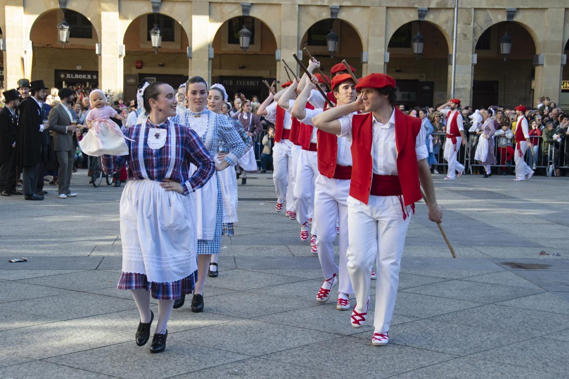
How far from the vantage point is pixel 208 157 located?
17.4 feet

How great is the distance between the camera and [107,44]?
29.4 m

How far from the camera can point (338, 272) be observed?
732cm

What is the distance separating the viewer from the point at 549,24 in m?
30.4

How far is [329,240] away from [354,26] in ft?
82.6

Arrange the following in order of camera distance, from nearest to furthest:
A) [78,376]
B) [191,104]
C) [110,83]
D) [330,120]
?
[78,376], [330,120], [191,104], [110,83]

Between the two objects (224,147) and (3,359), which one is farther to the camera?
(224,147)

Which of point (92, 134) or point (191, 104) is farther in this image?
point (191, 104)

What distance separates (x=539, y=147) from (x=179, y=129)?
19.1 meters

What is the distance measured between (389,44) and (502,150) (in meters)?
13.6

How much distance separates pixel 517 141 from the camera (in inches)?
823

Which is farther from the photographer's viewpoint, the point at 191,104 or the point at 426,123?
the point at 426,123

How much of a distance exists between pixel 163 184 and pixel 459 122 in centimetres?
1682

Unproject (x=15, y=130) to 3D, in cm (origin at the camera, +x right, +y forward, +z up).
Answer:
(-515, 1414, 113)

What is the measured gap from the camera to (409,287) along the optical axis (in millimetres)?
7121

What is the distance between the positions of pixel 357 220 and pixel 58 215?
7641mm

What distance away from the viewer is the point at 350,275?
564cm

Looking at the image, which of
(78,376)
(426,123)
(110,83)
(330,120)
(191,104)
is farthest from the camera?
(110,83)

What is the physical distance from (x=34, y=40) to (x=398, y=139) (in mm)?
30931

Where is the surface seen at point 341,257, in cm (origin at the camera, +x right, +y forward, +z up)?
(49, 639, -59)

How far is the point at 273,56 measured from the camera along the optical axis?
3481 cm

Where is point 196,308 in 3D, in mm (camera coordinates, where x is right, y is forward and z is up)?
(-731, 6102, -986)

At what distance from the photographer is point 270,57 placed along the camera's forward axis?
115 feet
